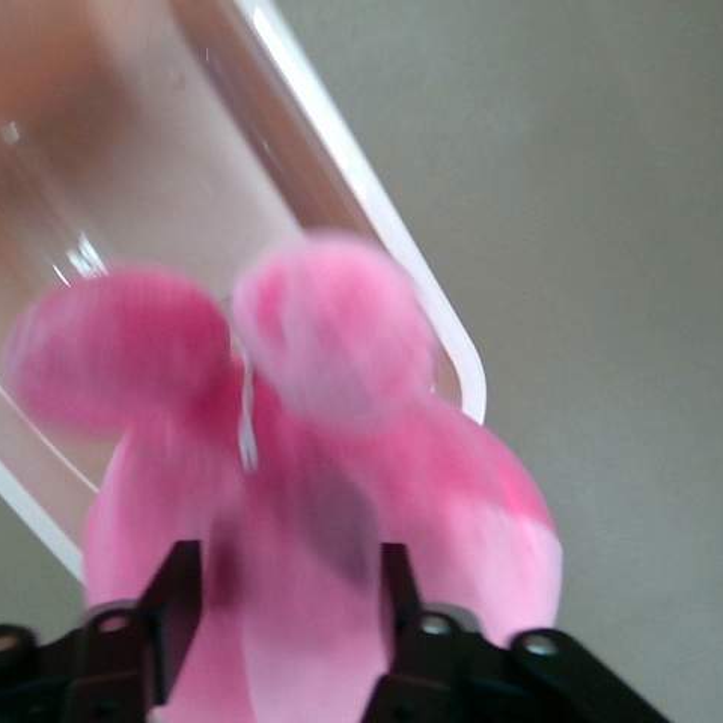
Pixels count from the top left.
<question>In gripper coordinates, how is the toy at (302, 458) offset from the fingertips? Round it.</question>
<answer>0 cm to the right, 3 cm up and 1 cm forward in the hand's frame.</answer>
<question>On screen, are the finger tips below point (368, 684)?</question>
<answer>No.</answer>
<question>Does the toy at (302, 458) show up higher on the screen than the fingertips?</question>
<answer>Yes.</answer>
